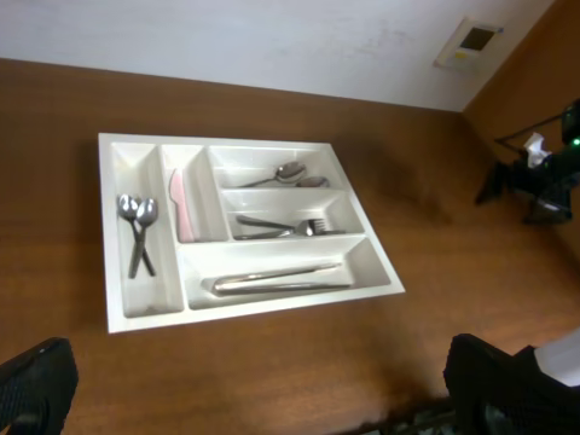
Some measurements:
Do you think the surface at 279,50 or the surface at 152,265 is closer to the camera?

the surface at 152,265

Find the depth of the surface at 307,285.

62.3 centimetres

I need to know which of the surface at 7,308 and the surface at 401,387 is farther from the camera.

the surface at 401,387

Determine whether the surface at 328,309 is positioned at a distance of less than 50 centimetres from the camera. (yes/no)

no

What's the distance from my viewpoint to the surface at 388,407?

55.5 centimetres

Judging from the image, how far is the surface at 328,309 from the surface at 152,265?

27.5 centimetres

